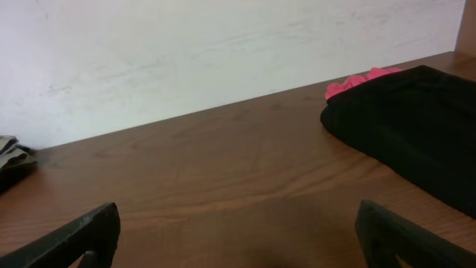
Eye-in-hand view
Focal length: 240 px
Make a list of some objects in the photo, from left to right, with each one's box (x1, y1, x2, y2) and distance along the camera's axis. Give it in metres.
1. black cloth: [321, 66, 476, 218], 0.352 m
2. pink cloth: [325, 68, 402, 100], 0.495 m

